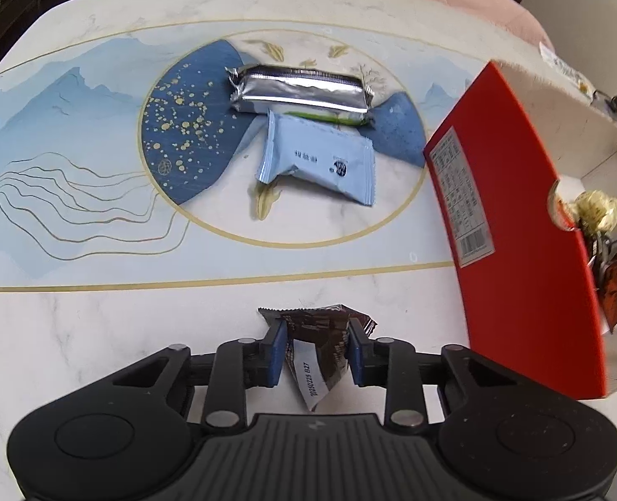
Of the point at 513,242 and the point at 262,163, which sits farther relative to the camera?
the point at 262,163

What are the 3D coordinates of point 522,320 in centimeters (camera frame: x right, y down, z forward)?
(12.5, 4.1, 15.0)

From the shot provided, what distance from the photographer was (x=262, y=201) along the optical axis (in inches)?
8.18

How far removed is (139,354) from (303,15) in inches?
14.84

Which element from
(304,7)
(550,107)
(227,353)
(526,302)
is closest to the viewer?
(227,353)

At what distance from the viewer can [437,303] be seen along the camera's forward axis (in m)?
0.206

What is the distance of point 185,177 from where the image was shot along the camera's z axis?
0.669 feet

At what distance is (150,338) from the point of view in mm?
166

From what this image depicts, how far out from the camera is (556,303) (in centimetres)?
12.5

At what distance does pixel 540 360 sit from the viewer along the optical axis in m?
0.133

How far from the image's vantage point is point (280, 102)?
0.717ft

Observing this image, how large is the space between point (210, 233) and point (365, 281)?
0.341ft

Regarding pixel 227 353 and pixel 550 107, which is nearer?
pixel 227 353

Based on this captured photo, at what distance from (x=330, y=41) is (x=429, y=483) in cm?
36.0

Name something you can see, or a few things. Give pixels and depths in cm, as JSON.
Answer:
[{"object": "red cardboard box", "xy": [509, 223], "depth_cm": 16.0}, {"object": "silver packet", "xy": [302, 93], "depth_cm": 22.2}, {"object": "dark brown snack packet", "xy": [319, 337], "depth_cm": 14.2}, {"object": "light blue packet", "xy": [319, 160], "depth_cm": 20.4}]

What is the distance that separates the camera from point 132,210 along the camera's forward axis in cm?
18.9

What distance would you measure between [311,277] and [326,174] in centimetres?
6.7

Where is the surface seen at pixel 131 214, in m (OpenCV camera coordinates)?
(-0.120, -0.024, 0.189)
